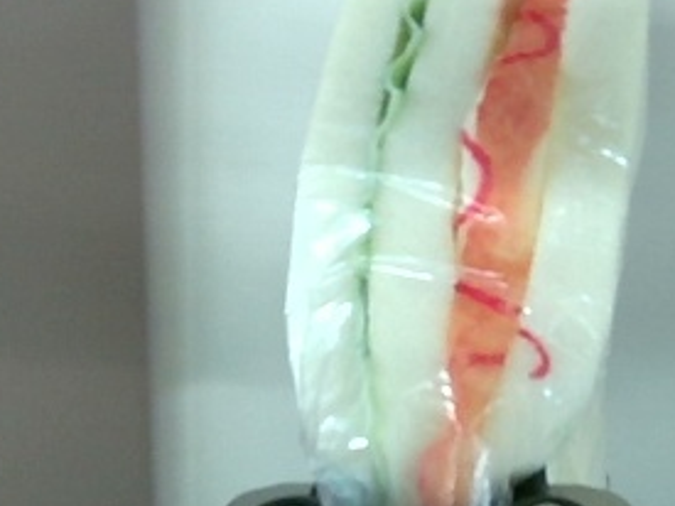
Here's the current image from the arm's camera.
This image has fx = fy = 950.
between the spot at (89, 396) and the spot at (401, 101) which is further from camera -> the spot at (89, 396)
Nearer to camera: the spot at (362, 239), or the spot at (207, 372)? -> the spot at (362, 239)
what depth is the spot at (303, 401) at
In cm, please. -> around 13.2cm
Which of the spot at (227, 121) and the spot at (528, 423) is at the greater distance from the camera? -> the spot at (227, 121)
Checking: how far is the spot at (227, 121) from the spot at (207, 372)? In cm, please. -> around 8.5cm
